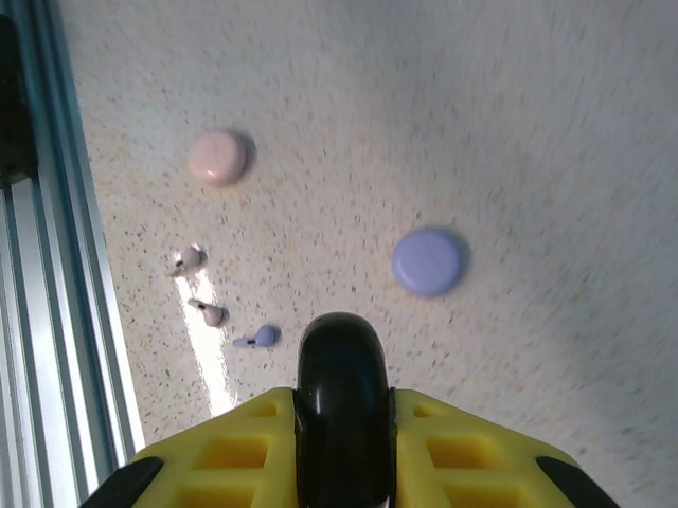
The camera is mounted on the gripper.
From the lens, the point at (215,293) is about 32.8 centimetres away.
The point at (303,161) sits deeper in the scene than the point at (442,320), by 4.9 centimetres.
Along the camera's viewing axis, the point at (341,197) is 33.0 centimetres out.
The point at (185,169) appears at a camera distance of 36.1 centimetres.
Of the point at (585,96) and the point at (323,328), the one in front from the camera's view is the point at (323,328).
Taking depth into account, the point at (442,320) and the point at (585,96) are 20.5 centimetres apart.
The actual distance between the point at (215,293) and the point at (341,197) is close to 12.6 centimetres.
